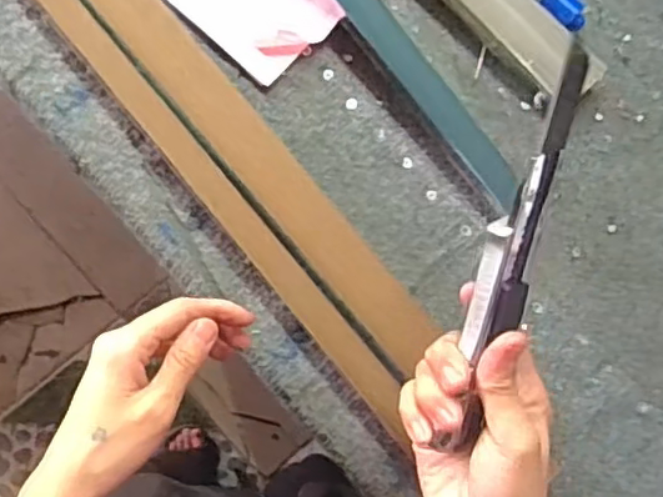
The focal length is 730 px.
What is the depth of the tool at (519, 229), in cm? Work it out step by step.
Edge pixels: (572, 37), (464, 451)
Actual size across the line of sight ≈ 19.1 cm
Size in the image = √((572 - 464)² + (451 - 37)²) = 428 px
Depth = focal length · actual size / size in the image = 730 · 19.1 / 428 = 32.6 cm
